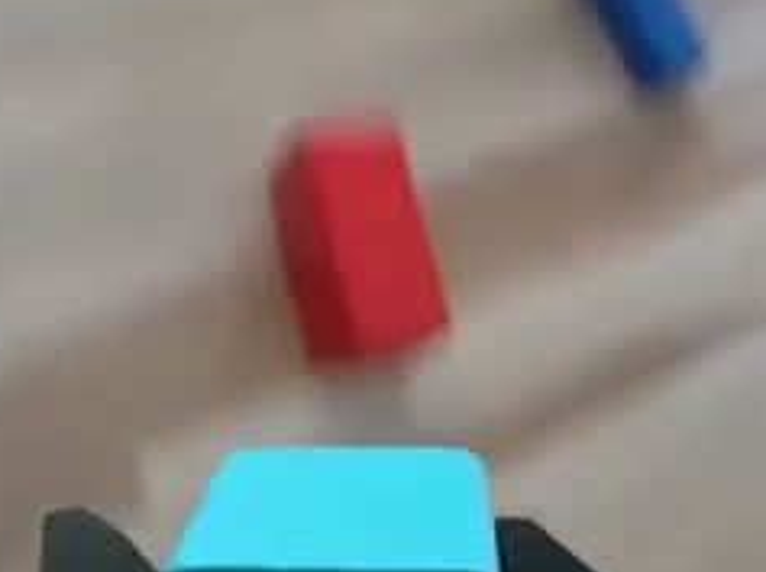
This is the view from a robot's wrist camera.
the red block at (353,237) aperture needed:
0.04 m
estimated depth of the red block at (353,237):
0.27 m
